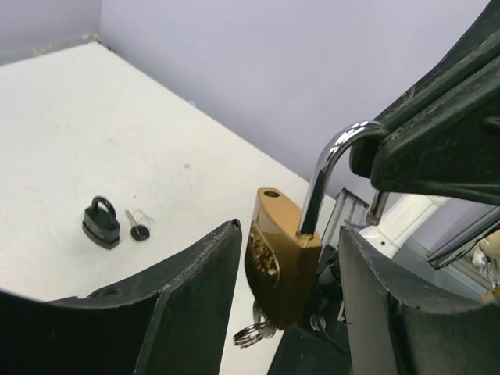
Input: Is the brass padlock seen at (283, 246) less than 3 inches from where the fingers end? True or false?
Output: true
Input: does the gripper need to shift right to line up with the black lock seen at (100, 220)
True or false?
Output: false
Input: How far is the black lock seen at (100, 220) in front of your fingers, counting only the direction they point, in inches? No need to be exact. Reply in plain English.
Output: Looking down the gripper's axis, the fingertips are behind the black lock seen at (100, 220) by 7 inches.
